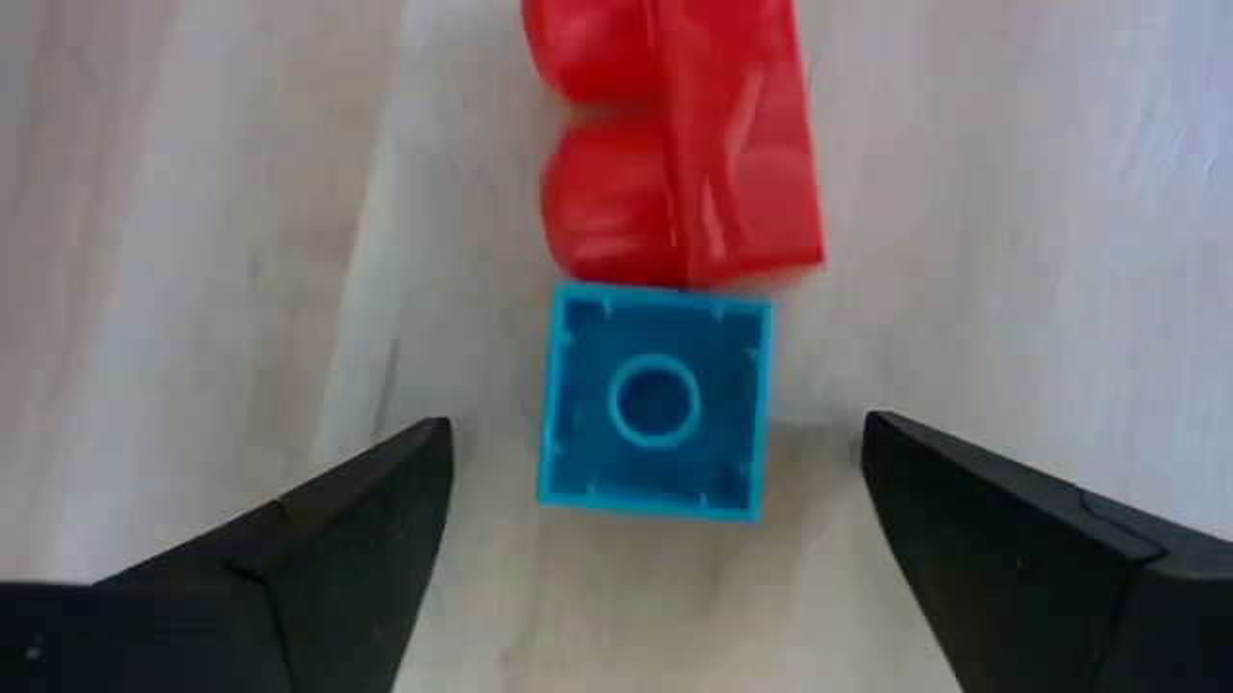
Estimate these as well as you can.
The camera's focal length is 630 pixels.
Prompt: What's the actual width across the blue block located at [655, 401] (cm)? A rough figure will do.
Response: 3 cm

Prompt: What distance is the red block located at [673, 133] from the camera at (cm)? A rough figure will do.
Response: 9 cm

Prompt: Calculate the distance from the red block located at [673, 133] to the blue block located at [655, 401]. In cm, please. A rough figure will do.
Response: 4 cm

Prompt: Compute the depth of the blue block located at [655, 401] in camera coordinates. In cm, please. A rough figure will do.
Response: 9 cm

